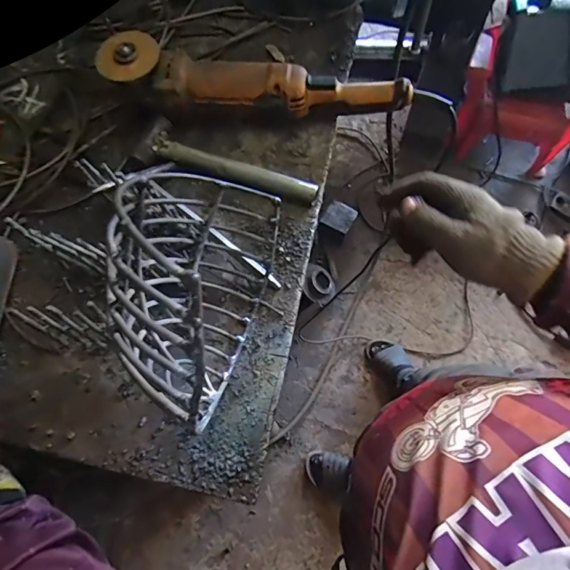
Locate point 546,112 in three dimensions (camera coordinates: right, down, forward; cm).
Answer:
(84.8, -55.8, 131.4)

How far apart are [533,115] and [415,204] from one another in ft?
4.130

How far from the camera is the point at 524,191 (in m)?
1.486

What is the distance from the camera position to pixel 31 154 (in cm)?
52.0

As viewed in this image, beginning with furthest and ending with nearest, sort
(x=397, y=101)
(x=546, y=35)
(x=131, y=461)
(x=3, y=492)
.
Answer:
1. (x=546, y=35)
2. (x=397, y=101)
3. (x=131, y=461)
4. (x=3, y=492)

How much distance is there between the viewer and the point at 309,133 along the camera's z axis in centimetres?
53.3

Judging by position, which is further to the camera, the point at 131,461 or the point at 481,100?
the point at 481,100

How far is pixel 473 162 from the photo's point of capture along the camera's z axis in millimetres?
1524

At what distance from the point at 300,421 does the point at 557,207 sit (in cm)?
117.0

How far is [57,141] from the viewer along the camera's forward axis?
54.3cm

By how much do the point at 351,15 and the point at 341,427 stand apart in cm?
106.4

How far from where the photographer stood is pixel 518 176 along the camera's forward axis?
1.528 meters

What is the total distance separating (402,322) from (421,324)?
0.199ft

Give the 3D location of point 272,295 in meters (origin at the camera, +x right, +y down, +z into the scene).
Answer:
(-0.014, 0.012, 0.457)

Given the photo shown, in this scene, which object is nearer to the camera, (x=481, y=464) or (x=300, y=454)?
(x=481, y=464)

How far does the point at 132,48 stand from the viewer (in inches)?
18.79

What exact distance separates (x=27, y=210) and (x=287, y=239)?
1.060 feet

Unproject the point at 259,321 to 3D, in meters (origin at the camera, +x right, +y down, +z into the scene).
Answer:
(-0.028, 0.040, 0.448)

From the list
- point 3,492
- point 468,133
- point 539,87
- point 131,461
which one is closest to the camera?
point 3,492

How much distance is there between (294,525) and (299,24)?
1.225 meters

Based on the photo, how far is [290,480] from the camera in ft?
3.952

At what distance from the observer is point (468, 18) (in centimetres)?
123.6

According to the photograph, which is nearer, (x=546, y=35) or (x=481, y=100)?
(x=546, y=35)
